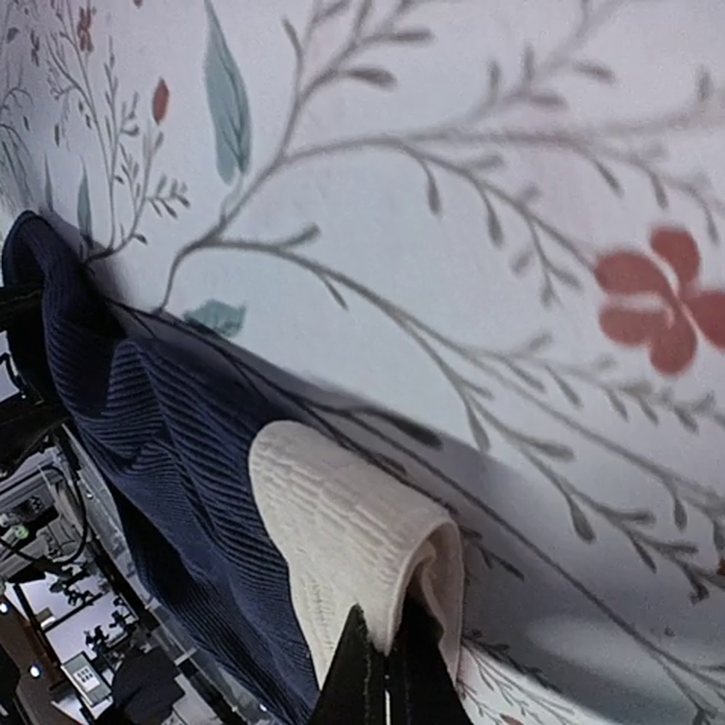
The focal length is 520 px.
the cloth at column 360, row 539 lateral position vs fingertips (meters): left: 0.005
